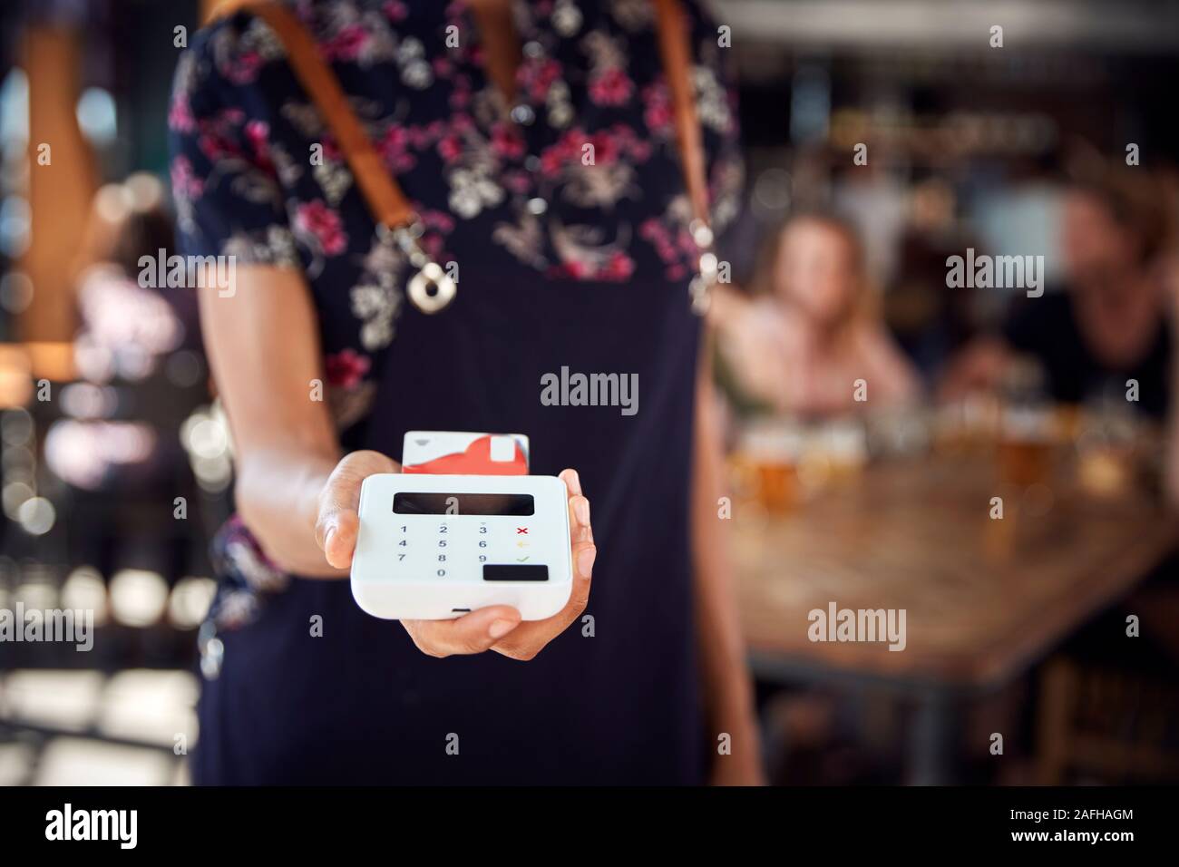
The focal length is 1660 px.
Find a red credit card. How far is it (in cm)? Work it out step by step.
Position in the image: (464, 453)
Edges: (401, 452), (527, 455)
Apparent size = √((527 - 401)² + (455 - 452)²) = 126 px
True size ≈ 6.0 cm
Depth = focal length · true size / apparent size = 1660 · 6.0 / 126 = 79.0 cm
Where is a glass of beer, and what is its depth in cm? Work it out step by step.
Position in the image: (774, 462)
Edges: (767, 420), (779, 512)
Apparent size = √((779 - 767)² + (512 - 420)²) = 93 px
True size ≈ 11.9 cm
Depth = focal length · true size / apparent size = 1660 · 11.9 / 93 = 212.4 cm
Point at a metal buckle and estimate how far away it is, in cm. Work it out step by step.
Position in the image: (704, 267)
Edges: (703, 222), (703, 315)
Apparent size = 315 - 222 = 93 px
True size ≈ 6.2 cm
Depth = focal length · true size / apparent size = 1660 · 6.2 / 93 = 110.7 cm
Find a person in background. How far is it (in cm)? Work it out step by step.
Position in the image: (130, 389)
Edges: (126, 563), (130, 177)
Apparent size = √((130 - 126)² + (563 - 177)²) = 386 px
True size ≈ 71.3 cm
Depth = focal length · true size / apparent size = 1660 · 71.3 / 386 = 306.6 cm
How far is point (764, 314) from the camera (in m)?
2.988
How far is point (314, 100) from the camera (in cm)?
100.3
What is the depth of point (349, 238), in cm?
99.5
